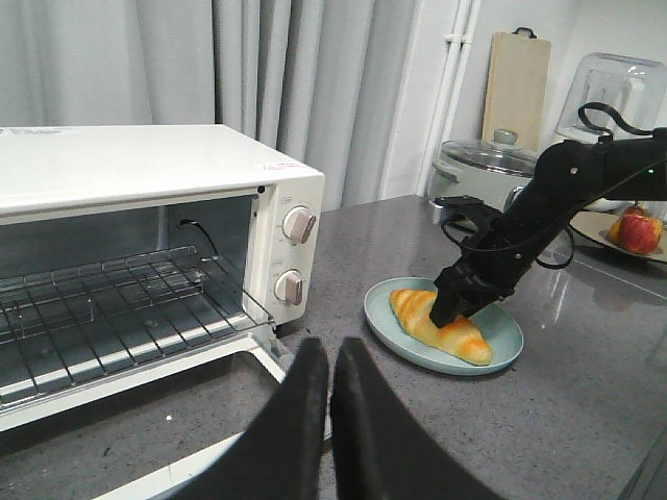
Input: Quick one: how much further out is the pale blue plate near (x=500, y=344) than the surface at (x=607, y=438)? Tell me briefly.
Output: About 123 millimeters.
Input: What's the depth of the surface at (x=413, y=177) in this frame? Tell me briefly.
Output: About 1157 millimeters from the camera.
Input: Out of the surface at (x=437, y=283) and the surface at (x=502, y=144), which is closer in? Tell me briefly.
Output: The surface at (x=437, y=283), it seems.
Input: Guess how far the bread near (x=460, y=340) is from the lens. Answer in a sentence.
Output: That's 605 millimeters.
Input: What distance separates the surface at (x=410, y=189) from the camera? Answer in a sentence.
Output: It's roughly 1164 millimeters from the lens.
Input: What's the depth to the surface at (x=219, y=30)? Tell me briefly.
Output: About 723 millimeters from the camera.
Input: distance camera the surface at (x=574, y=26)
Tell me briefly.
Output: About 1302 millimeters.
